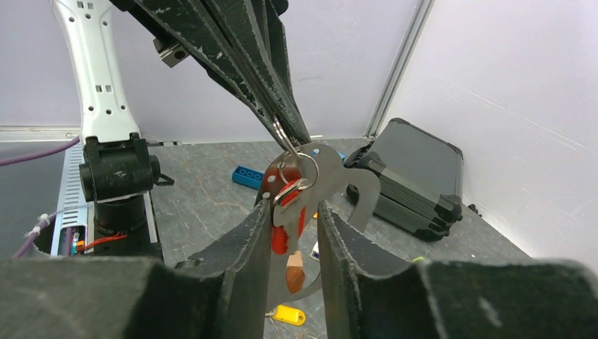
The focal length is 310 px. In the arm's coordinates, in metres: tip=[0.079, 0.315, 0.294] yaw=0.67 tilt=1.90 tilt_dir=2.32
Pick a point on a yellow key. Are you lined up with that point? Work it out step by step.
Yellow key: pixel (287, 314)
Spot straight below the gripper: (294, 204)
Offset right in the picture ≈ 0.053 m, ignoring height (the point only appears left of the landing spot because of the viewpoint)
Offset up in the picture ≈ 0.124 m, ignoring height (the point only appears below the landing spot because of the viewpoint)
Picture right, in the arm's axes = (cos(yaw), sin(yaw)) = (cos(0.67), sin(0.67)) = (0.784, 0.621)
Picture up, in the arm's axes = (-sin(yaw), cos(yaw)) = (-0.621, 0.784)
Move = offset right × picture right + offset up × picture up = 0.053 × (0.784, 0.621) + 0.124 × (-0.621, 0.784) = (-0.035, 0.130) m
Goal = tip + move = (0.079, 0.315) + (-0.035, 0.130) = (0.044, 0.445) m
Length of the move = √((-0.035)² + 0.130²) = 0.135 m
Lined up (within 0.02 m)? 0.135 ≥ 0.02, so no
